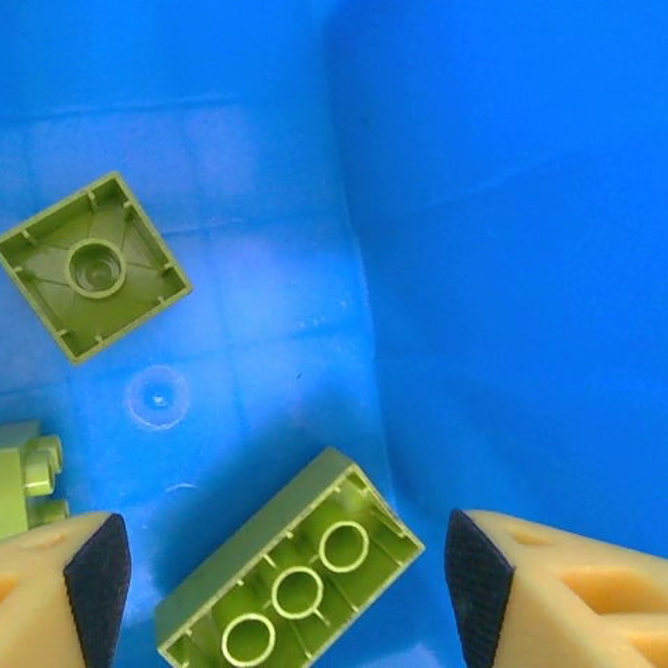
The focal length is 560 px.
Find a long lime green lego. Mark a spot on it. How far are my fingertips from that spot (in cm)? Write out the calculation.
Where the fingertips would meet: pixel (287, 540), depth ≈ 9.3 cm
Long lime green lego: pixel (291, 581), depth ≈ 14.0 cm
Forward = object depth − fingertip depth = 14.0 − 9.3 = 4.7 cm
Right of the fingertips ≈ 0.1 cm
Down from the fingertips ≈ 2.8 cm
Distance = √(forward² + right² + down²) = √(4.7² + 0.1² + 2.8²) = 5.5 cm
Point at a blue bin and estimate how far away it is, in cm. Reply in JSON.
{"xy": [545, 202], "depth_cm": 9.6}
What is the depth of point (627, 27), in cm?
7.7
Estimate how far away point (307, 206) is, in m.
0.16
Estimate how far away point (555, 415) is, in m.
0.10
